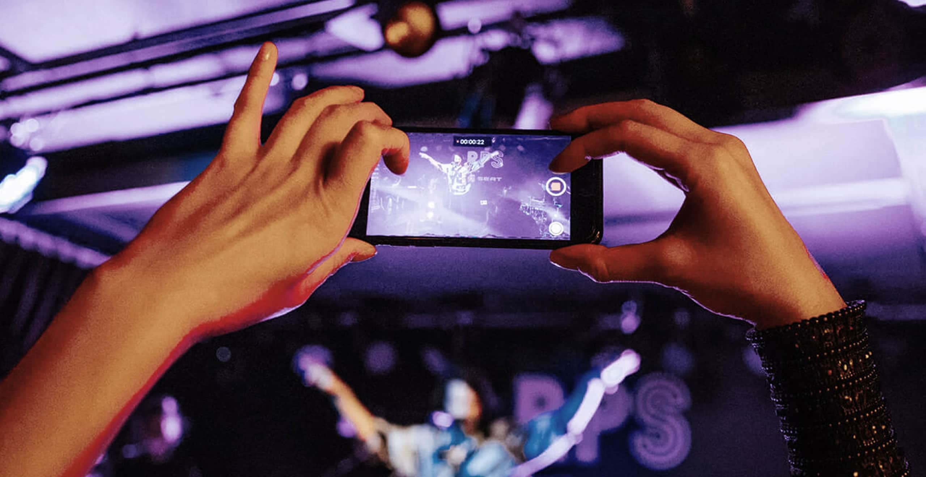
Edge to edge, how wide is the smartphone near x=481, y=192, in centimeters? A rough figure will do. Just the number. 7
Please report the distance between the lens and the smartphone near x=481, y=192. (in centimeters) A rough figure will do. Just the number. 34
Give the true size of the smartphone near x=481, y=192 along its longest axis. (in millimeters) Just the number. 140
